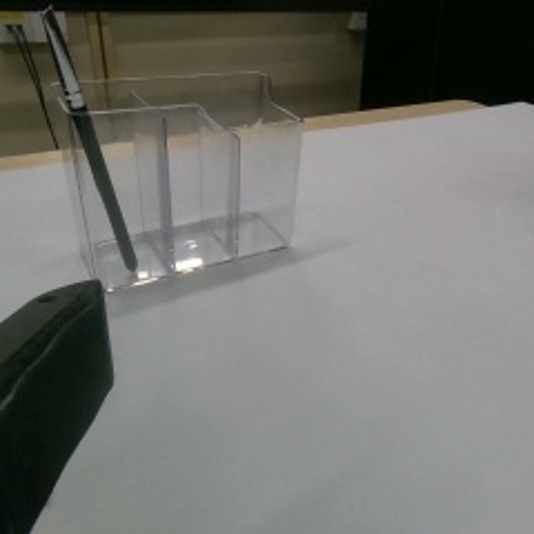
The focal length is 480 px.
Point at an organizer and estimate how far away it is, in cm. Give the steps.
Location: (199, 139)
Edge pixels: (72, 191), (298, 153)
Span in pixels = sqrt((298 - 72)^2 + (191 - 153)^2) = 229 px
True span ≈ 12.6 cm
Distance = focal length * true span / span in pixels = 480 * 12.6 / 229 = 26.4 cm
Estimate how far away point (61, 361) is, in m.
0.07
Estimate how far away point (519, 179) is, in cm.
45.9
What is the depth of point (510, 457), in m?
0.20
